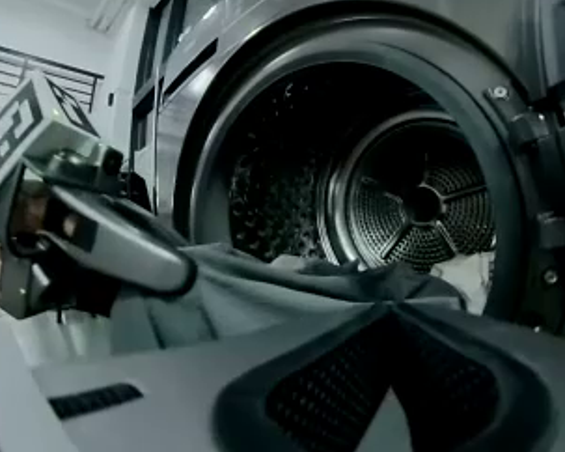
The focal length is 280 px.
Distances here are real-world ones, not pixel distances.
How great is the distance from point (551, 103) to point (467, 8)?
0.117 m

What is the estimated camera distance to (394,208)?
0.680m

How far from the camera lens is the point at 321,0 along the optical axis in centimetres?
23.3

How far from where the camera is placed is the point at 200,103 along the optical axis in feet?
1.236

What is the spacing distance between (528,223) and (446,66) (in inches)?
5.64

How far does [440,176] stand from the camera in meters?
0.589

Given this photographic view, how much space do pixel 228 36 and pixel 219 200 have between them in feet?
0.765

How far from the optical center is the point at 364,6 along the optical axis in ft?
0.689

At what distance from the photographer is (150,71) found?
4001 millimetres

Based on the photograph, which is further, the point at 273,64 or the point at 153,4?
the point at 153,4

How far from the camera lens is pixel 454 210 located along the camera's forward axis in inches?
22.67

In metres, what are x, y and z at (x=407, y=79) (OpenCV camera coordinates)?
(0.101, -0.125, 0.200)

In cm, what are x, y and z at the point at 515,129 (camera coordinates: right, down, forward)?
(13.9, -5.5, 12.3)

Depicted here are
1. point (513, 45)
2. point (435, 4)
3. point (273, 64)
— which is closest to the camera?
point (513, 45)

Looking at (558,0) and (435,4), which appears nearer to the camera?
(558,0)

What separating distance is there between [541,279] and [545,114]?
0.383 ft

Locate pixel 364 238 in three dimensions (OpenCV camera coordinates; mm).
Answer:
(216, 37, 744)

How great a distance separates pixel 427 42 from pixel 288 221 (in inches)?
22.61

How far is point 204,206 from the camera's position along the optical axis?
431mm

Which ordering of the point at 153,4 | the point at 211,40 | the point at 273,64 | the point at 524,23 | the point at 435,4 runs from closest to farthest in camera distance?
the point at 524,23
the point at 435,4
the point at 273,64
the point at 211,40
the point at 153,4

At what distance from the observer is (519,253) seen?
0.501 ft

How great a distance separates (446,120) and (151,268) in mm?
654

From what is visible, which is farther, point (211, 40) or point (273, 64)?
point (211, 40)
